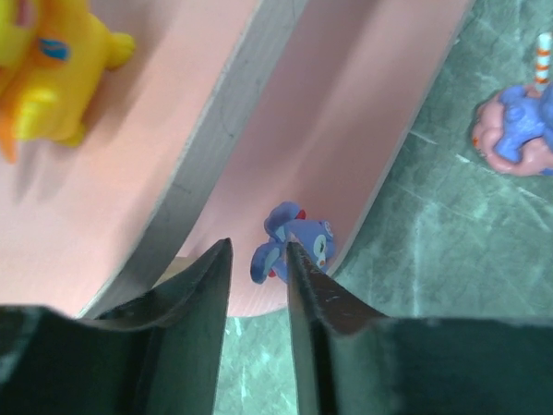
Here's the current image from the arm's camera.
How far is the surface at <110, 261> from me, looking through this camera? (in centimeters) Roughly is fine.
8 cm
What's the range from the camera to the surface at <474, 50>? (in centimeters) Roughly is fine.
24 cm
Camera-to-surface at <205, 322> range? (in centimeters) Roughly is fine.
11 cm
i need the depth for the surface at <319, 38>
(in centimeters) Roughly is fine.
26 cm
Is the surface at <54, 61> more remote from the camera than the surface at <263, 188>? Write 1 for yes and 0 for no.
0
How far from the camera would you say the surface at <305, 113> is? (in centimeters) Roughly is fine.
25 cm
